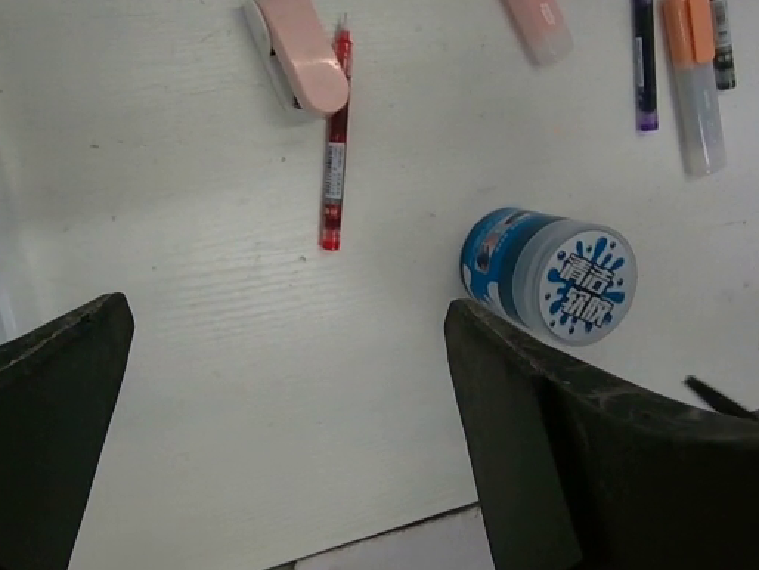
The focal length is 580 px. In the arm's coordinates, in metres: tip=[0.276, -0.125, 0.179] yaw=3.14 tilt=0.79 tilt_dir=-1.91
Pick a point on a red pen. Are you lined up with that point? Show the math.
Red pen: at (332, 213)
Spot straight below the gripper: (201, 232)
Offset right in the image ≈ 0.068 m
Offset up in the image ≈ 0.009 m
Image right, in the arm's axes = (cos(yaw), sin(yaw)) = (cos(3.14), sin(3.14)) = (-1.000, 0.002)
Image up, in the arm's axes = (-sin(yaw), cos(yaw)) = (-0.002, -1.000)
Move = offset right · image right + offset up · image up = 0.068 · (-1.000, 0.002) + 0.009 · (-0.002, -1.000) = (-0.068, -0.009) m
Target = tip + move = (0.276, -0.125) + (-0.068, -0.009) = (0.208, -0.134) m
Length of the move = √((-0.068)² + (-0.009)²) = 0.069 m
Lined up (within 0.02 m)? 0.069 ≥ 0.02, so no
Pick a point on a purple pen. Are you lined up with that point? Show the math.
Purple pen: at (644, 18)
Spot straight below the gripper: (201, 232)
Offset right in the image ≈ 0.266 m
Offset up in the image ≈ 0.122 m
Image right, in the arm's axes = (cos(yaw), sin(yaw)) = (cos(3.14), sin(3.14)) = (-1.000, 0.002)
Image up, in the arm's axes = (-sin(yaw), cos(yaw)) = (-0.002, -1.000)
Move = offset right · image right + offset up · image up = 0.266 · (-1.000, 0.002) + 0.122 · (-0.002, -1.000) = (-0.266, -0.121) m
Target = tip + move = (0.276, -0.125) + (-0.266, -0.121) = (0.010, -0.246) m
Length of the move = √((-0.266)² + (-0.121)²) = 0.292 m
Lined up (within 0.02 m)? 0.292 ≥ 0.02, so no
